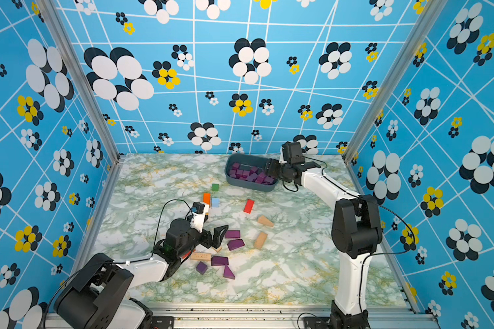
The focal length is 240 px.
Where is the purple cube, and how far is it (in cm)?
(201, 268), 86.3 cm
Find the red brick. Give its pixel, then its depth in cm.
(249, 203), 105.8 cm
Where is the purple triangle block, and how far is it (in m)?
(228, 273), 0.845 m
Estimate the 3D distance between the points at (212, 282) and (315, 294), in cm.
35.1
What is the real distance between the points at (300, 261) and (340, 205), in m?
0.419
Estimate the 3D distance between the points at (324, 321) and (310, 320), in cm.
4.4
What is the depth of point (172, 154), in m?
1.233
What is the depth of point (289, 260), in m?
0.897
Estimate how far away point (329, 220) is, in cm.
100.2
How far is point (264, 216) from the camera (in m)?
1.003
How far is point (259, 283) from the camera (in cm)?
84.6
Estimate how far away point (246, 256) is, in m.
0.905
